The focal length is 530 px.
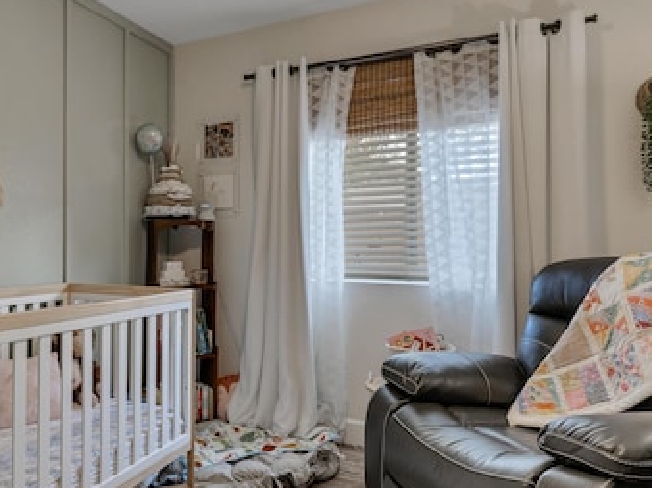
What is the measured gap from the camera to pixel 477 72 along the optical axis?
2707 mm

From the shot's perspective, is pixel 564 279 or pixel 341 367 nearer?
pixel 564 279

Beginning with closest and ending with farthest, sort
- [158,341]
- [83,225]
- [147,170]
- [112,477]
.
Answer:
[112,477] < [158,341] < [83,225] < [147,170]

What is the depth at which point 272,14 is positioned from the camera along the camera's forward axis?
3.00 meters

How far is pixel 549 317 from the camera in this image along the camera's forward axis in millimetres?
2320

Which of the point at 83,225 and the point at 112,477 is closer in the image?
the point at 112,477

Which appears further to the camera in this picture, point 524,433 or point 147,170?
point 147,170

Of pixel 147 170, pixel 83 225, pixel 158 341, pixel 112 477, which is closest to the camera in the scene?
pixel 112 477

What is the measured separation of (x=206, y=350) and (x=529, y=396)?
1700mm

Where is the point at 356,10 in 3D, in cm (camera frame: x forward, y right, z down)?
(298, 14, -126)

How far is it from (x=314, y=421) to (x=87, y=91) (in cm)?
210

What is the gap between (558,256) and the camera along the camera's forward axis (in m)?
2.56

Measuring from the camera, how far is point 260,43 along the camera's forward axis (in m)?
3.13

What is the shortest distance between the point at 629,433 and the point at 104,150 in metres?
2.49

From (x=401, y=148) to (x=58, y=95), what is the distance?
1.74 meters

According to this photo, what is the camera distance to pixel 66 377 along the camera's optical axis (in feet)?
4.91

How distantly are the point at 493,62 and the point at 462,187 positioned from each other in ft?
1.92

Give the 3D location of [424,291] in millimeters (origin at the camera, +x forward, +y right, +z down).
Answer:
(2873, 464, 239)

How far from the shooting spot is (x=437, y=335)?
106 inches

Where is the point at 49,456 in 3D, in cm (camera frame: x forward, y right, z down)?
(145, -82, 63)

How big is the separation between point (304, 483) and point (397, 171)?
5.19ft

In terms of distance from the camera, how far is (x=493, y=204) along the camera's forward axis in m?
2.69

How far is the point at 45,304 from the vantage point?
7.39 feet
